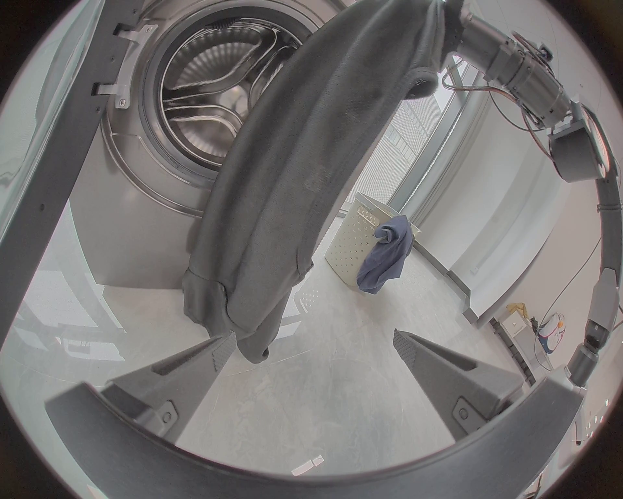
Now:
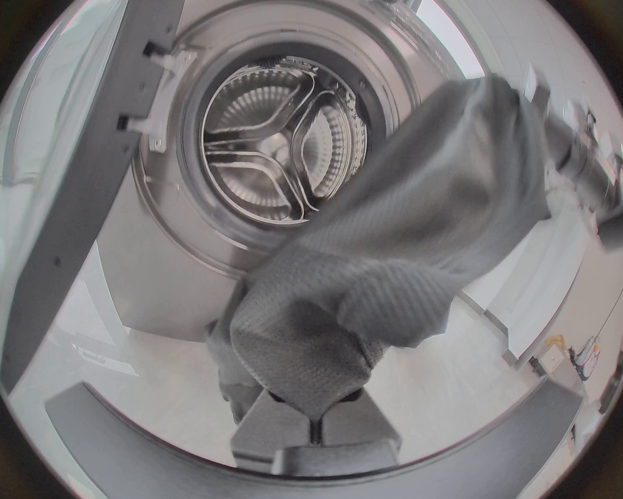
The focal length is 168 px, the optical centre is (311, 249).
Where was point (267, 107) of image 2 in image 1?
[229, 61]
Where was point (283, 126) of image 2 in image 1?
[241, 79]
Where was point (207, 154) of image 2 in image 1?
[167, 109]
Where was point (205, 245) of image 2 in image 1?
[164, 188]
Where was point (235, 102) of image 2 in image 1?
[196, 59]
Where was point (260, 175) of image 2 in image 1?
[220, 127]
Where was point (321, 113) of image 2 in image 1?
[282, 66]
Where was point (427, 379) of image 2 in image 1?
[386, 324]
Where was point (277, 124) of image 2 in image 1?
[236, 77]
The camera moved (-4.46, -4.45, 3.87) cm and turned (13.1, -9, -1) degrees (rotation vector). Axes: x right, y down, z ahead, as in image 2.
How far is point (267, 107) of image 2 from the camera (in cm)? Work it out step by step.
In image 1: (229, 61)
Lens distortion: too large to triangulate
Depth by eye ≈ 37.9 cm
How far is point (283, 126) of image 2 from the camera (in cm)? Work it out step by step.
In image 1: (241, 79)
Lens distortion: too large to triangulate
Depth by eye ≈ 40.9 cm
